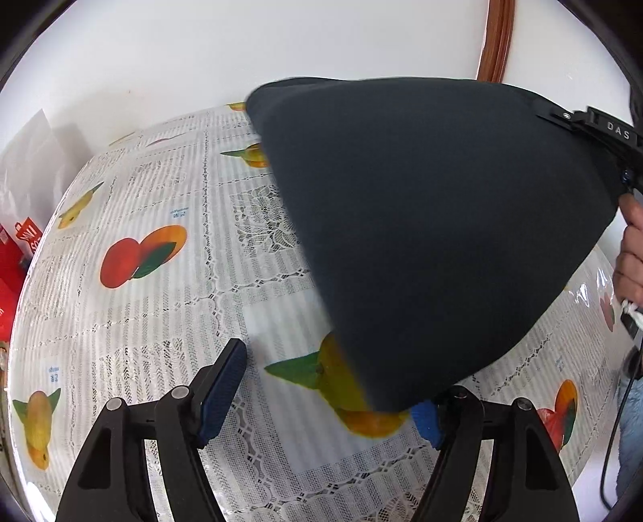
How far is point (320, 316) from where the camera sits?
13.6 centimetres

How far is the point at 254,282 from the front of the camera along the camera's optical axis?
14.6cm

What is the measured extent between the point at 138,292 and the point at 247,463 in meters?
0.13

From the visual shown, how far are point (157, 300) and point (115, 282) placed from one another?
48mm

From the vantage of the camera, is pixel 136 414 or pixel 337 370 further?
pixel 337 370

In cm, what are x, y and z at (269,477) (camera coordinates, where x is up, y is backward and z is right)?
(-8.9, -8.3, -2.2)

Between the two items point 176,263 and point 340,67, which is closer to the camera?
point 176,263

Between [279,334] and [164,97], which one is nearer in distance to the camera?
[279,334]

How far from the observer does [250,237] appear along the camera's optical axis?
6.60 inches

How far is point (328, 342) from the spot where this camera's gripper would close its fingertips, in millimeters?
7

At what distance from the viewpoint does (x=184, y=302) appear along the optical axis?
0.13 m

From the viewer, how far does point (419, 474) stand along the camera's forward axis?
85 mm

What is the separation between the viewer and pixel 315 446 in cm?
9.4

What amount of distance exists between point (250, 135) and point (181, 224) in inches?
7.02

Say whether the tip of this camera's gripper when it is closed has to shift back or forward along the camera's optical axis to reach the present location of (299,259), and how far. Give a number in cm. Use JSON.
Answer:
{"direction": "forward", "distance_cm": 2.9}

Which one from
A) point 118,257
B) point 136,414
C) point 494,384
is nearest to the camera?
point 136,414

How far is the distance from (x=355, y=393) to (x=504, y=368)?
0.338 ft

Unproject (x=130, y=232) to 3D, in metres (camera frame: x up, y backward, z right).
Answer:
(0.040, -0.166, -0.162)

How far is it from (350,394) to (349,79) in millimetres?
567

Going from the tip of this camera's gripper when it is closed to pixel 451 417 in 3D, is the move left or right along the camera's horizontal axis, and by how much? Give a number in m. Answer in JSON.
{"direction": "right", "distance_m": 0.043}

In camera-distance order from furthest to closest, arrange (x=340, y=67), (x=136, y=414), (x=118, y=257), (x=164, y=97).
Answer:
1. (x=340, y=67)
2. (x=164, y=97)
3. (x=118, y=257)
4. (x=136, y=414)

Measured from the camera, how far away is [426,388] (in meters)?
0.07

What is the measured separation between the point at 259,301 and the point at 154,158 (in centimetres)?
26.7

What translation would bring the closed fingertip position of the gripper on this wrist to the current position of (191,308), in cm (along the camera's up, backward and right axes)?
(1.7, -0.2, -7.4)

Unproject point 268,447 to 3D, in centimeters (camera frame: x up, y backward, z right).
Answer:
(-7.6, -9.2, -2.2)

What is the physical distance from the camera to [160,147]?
0.859ft

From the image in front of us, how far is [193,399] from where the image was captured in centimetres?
6.9
